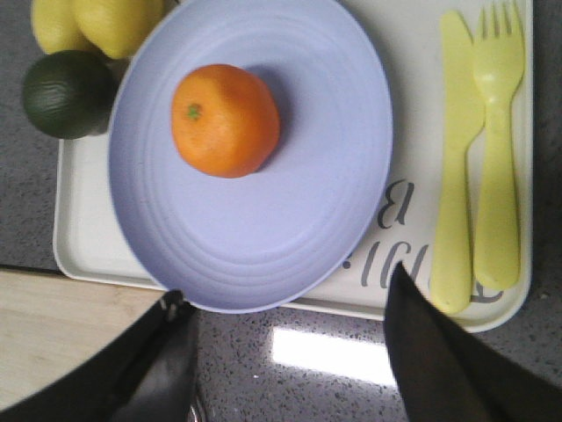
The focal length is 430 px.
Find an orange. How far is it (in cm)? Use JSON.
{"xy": [225, 116], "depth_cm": 25.1}
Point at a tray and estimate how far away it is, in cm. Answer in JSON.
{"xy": [92, 252], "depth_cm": 38.3}
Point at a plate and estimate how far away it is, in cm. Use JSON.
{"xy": [244, 243], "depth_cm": 31.2}
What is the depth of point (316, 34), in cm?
29.7
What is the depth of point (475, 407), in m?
0.065
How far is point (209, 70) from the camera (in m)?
0.262
